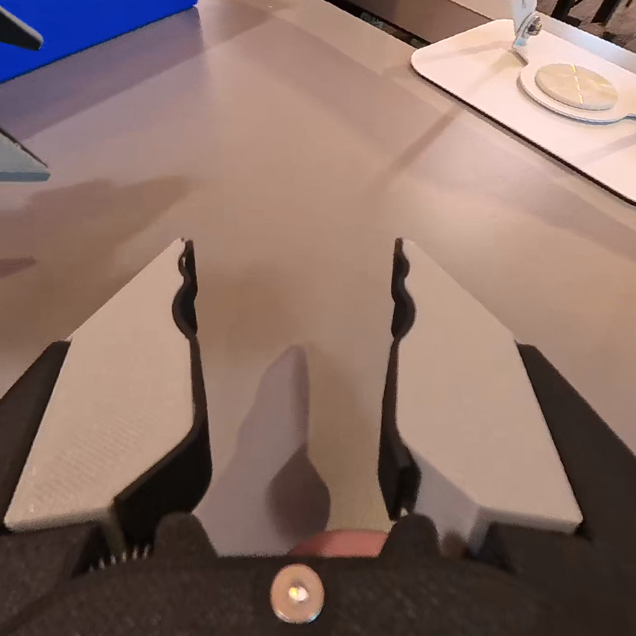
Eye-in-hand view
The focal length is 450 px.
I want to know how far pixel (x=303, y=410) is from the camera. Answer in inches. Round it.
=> 8
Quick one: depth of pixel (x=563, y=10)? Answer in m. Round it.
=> 2.08
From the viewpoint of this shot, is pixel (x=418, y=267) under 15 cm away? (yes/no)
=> Yes.
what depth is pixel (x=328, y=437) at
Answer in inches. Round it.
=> 7
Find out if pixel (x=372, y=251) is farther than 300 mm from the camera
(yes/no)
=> No.
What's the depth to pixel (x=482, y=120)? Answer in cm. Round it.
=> 33
